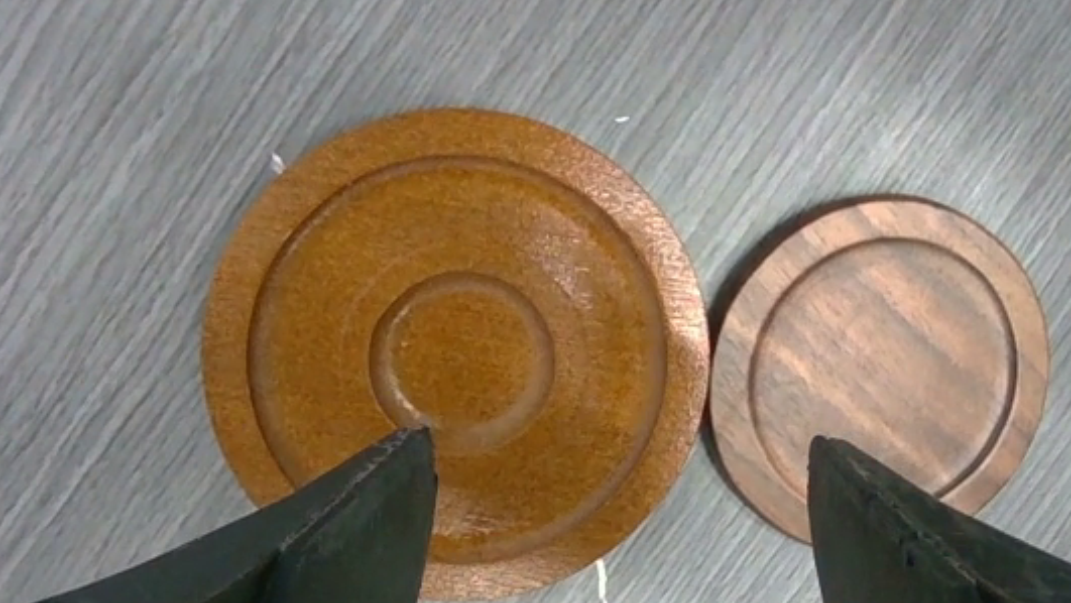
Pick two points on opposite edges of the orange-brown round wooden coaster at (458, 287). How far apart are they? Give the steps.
Real size ≈ 10.8 cm
Opposite edges: (241, 223), (680, 467)
Size in pixels = √((680 - 241)² + (467 - 223)²) = 502 px
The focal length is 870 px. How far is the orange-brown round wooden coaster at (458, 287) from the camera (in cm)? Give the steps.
Depth = focal length × real size / size in pixels = 870 × 10.8 / 502 = 18.7 cm
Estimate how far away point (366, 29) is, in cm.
18.7
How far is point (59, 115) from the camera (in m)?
0.18
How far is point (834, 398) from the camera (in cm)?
21.2
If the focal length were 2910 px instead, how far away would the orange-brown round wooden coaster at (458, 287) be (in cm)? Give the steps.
Depth = focal length × real size / size in pixels = 2910 × 10.8 / 502 = 62.6 cm
